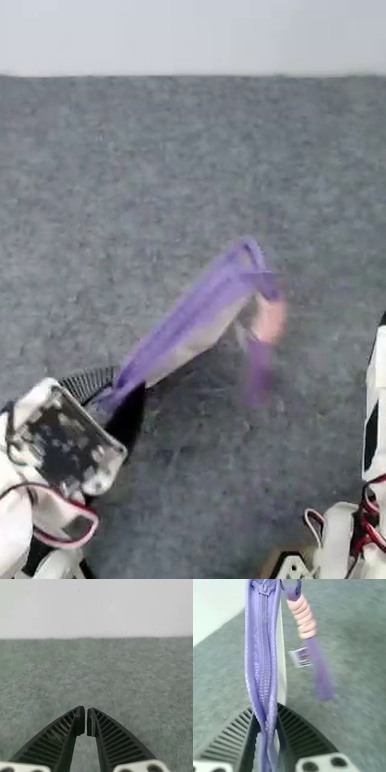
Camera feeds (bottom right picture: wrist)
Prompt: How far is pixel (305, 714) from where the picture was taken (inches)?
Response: About 11.6 inches.

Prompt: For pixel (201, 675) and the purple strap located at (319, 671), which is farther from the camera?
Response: Pixel (201, 675).

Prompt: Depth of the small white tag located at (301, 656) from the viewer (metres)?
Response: The depth is 0.378 metres.

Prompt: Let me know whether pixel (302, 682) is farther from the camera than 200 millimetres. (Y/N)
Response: Y.

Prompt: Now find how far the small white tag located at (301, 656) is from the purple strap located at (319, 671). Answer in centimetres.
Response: That's roughly 5.7 centimetres.

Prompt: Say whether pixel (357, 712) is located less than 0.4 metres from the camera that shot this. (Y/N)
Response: Y.

